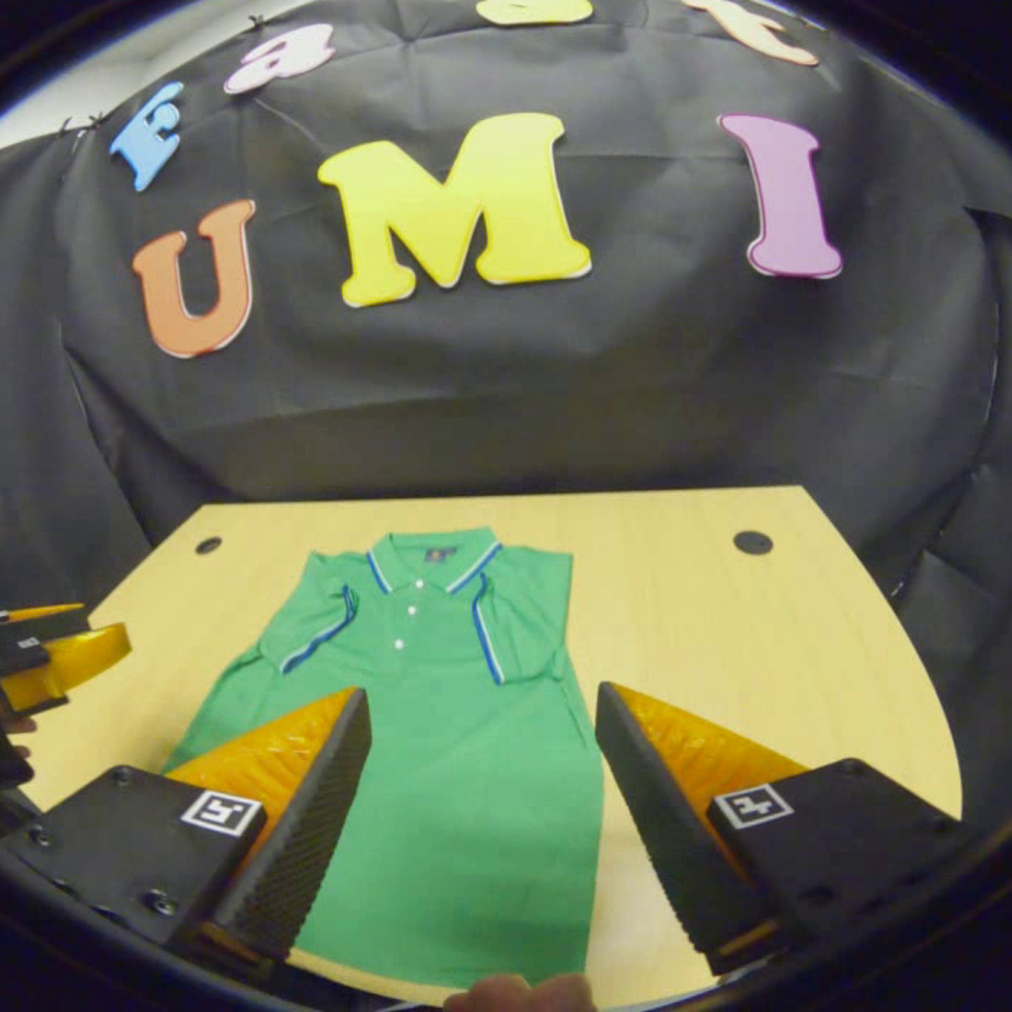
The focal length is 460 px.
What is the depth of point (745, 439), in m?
0.595
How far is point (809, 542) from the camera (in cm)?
48.1
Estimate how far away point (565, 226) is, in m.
0.484
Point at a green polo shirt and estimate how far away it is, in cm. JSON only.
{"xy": [422, 621], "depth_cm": 47.7}
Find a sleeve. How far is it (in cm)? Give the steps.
Position in the image: (523, 595)
Edge pixels: (473, 613), (565, 619)
Span in pixels = √((565 − 473)² + (619 − 613)²) = 92 px
True span ≈ 9.6 cm
Distance = focal length × true span / span in pixels = 460 × 9.6 / 92 = 48.0 cm
